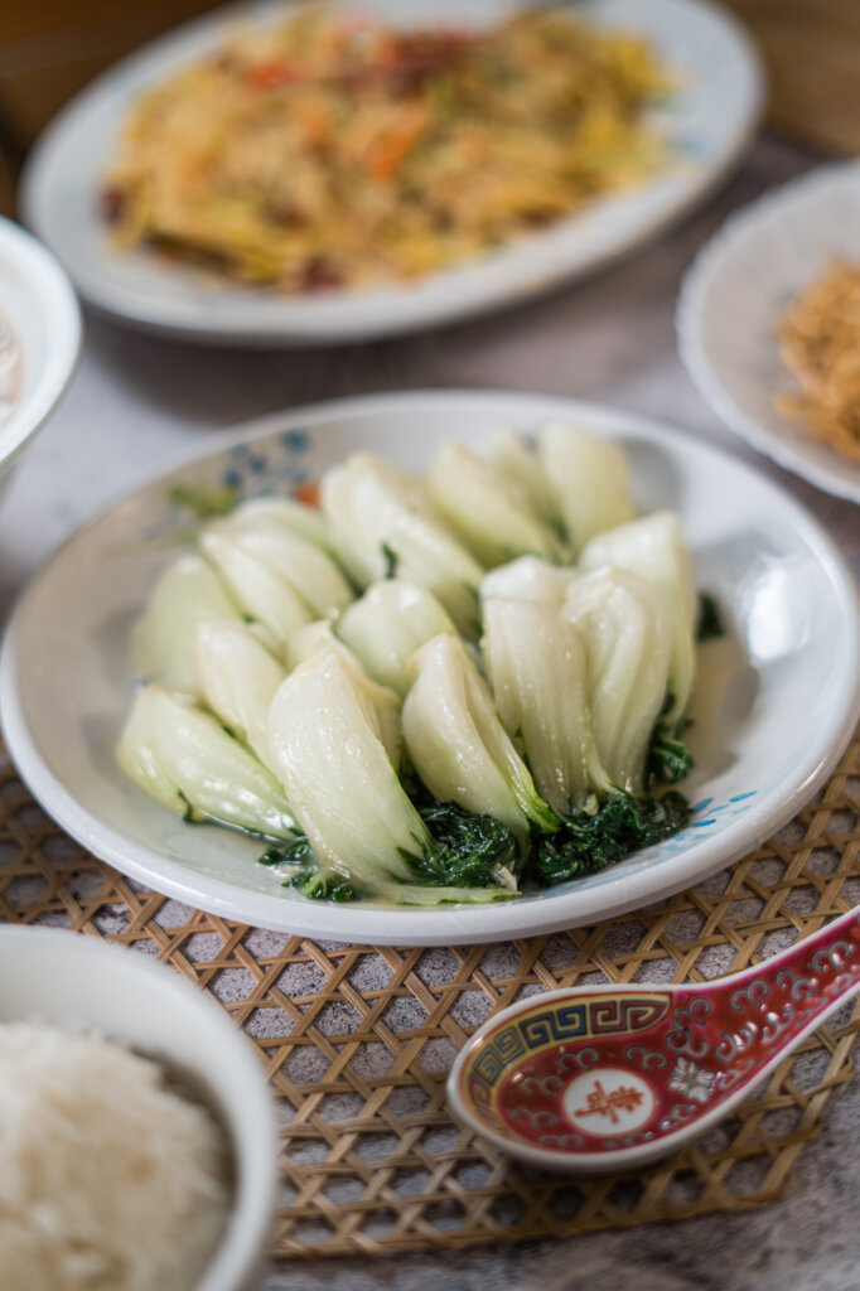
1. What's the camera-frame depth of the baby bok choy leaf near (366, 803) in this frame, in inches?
It's about 19.2 inches away.
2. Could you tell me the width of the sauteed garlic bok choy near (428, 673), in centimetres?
The sauteed garlic bok choy near (428, 673): about 17.8 centimetres.
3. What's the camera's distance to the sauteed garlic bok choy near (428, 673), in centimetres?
Estimated at 50.2 centimetres.
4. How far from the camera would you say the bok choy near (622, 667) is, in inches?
It's roughly 20.2 inches from the lens.
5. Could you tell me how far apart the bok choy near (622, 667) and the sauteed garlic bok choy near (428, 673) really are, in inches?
2.3 inches
